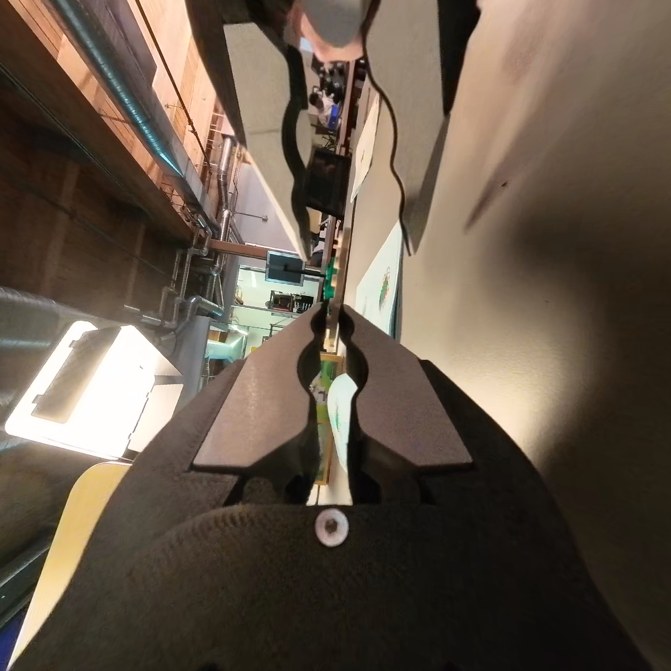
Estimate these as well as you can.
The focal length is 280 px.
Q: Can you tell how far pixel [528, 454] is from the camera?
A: 8.9 cm or so.
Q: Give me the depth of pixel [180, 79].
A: About 408.9 cm.
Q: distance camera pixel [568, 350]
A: Roughly 8.1 cm.
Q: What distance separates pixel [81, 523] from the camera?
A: About 40.3 cm.
